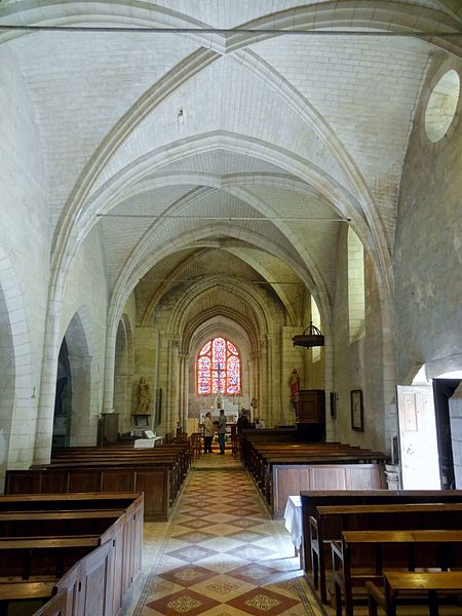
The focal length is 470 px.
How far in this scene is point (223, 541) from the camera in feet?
20.2

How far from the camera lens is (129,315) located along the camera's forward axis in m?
17.8

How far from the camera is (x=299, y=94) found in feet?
26.3

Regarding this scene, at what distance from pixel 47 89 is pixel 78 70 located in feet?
2.31

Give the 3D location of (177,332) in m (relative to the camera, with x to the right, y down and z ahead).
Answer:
(-2.34, 1.05, 20.41)

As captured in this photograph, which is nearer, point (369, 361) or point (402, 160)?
point (402, 160)

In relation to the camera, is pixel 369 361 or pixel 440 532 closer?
pixel 440 532

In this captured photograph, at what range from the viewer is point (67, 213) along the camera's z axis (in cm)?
919

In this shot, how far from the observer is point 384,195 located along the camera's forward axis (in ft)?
29.7

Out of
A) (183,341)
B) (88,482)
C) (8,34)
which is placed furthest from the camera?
(183,341)

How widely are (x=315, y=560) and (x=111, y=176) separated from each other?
7.70m

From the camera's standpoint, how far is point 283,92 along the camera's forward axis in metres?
7.98

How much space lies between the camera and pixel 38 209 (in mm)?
8531

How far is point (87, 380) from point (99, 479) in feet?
20.2

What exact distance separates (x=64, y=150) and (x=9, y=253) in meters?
2.60

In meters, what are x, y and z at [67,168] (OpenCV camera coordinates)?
(-3.12, -2.65, 8.98)

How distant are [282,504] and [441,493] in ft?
10.2

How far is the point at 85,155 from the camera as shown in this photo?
8.88m

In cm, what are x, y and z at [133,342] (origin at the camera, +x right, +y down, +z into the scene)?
(-386, 137, 1873)

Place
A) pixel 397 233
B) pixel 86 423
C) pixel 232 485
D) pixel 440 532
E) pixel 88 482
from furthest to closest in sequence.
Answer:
pixel 86 423, pixel 232 485, pixel 397 233, pixel 88 482, pixel 440 532

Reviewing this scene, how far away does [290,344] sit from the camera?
19672 millimetres

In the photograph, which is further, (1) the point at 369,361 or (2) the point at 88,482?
(1) the point at 369,361

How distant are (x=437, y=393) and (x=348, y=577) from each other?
13.5 feet
